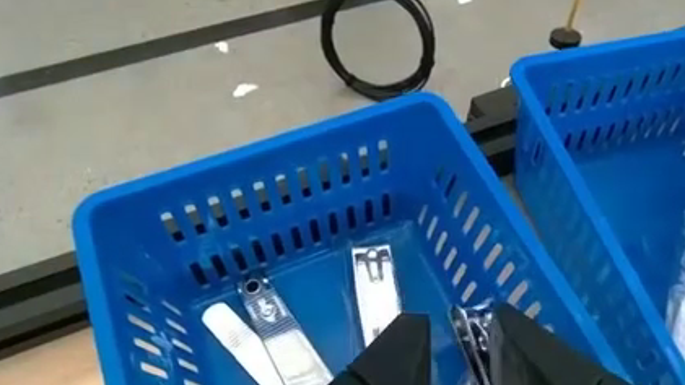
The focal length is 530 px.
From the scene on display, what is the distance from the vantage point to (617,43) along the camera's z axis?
182 millimetres

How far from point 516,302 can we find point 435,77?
1.319m

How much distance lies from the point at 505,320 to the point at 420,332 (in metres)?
0.017

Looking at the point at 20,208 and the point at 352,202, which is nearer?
the point at 352,202

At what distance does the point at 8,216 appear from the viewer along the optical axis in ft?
4.004

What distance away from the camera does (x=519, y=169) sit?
195 mm

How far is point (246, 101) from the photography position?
1378mm

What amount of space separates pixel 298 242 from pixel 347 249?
0.061ft

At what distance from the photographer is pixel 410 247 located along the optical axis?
0.654ft

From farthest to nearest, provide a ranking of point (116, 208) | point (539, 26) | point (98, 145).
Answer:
point (539, 26) > point (98, 145) > point (116, 208)

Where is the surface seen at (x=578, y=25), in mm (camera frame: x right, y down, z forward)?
(697, -496, 1515)

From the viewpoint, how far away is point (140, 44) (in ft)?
4.935

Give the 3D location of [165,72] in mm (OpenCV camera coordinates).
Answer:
(-448, -305, 1444)

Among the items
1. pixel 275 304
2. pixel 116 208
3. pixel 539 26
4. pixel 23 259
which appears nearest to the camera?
pixel 116 208

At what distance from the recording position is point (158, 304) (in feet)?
0.548

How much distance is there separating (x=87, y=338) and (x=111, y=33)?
4.977ft

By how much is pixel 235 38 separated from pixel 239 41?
2.0cm

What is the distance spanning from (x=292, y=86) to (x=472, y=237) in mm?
1280

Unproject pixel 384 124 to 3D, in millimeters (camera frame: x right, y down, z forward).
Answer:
(14, -21, 167)

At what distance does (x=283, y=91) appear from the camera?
4.568ft

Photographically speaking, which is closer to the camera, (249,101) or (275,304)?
(275,304)

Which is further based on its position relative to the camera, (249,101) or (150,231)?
(249,101)

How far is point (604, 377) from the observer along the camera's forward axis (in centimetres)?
6.7
